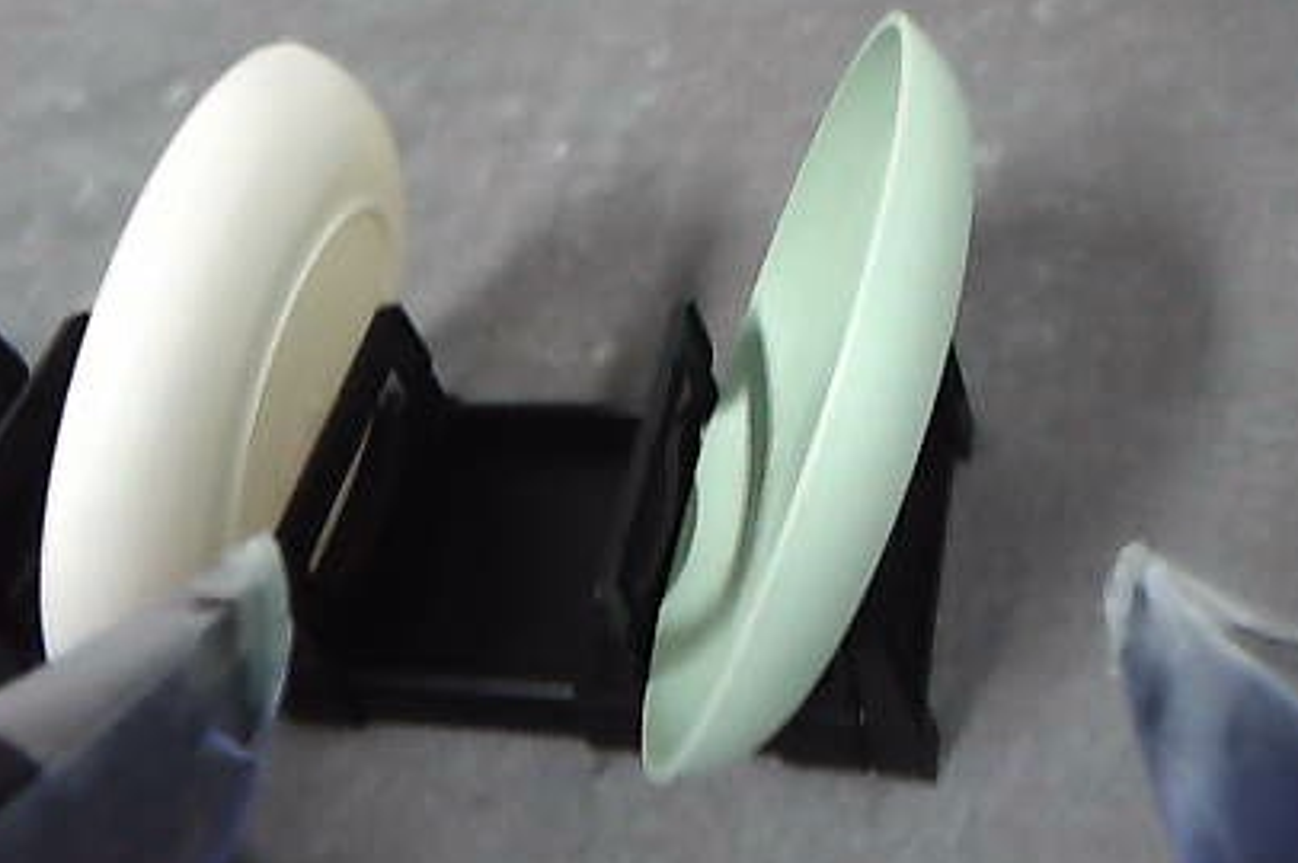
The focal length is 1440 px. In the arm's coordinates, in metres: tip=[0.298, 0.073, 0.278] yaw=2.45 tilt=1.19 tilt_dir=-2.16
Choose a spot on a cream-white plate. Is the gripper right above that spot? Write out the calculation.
Cream-white plate: at (238, 334)
Where the gripper would land: below the picture
Error right in the picture ≈ -0.137 m
Error up in the picture ≈ 0.163 m
Picture right, in the arm's axes = (cos(yaw), sin(yaw)) = (cos(2.45), sin(2.45)) = (-0.770, 0.638)
Picture up, in the arm's axes = (-sin(yaw), cos(yaw)) = (-0.638, -0.770)
Move = error right · picture right + error up · picture up = -0.137 · (-0.770, 0.638) + 0.163 · (-0.638, -0.770) = (0.001, -0.213) m
Target = tip + move = (0.298, 0.073) + (0.001, -0.213) = (0.299, -0.140) m
Distance to move = √(0.001² + (-0.213)²) = 0.213 m
Lined up (within 0.02 m)? 0.213 ≥ 0.02, so no
